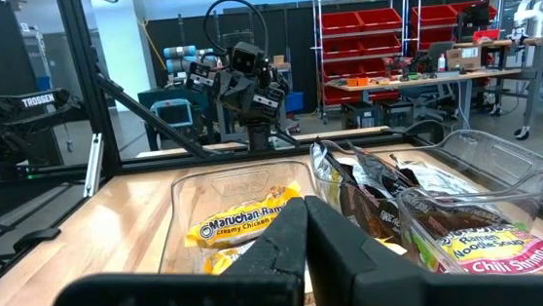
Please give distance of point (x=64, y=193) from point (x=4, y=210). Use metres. I'd say 0.46 m.
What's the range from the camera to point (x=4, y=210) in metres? Roughly 2.63 m.
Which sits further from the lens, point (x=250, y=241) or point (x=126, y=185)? It would be point (x=126, y=185).
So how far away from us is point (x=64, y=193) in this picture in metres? I'd say 2.98 m.
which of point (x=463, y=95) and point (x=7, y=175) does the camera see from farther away The farther one is point (x=463, y=95).
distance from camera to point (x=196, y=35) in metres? Roughly 4.05 m.
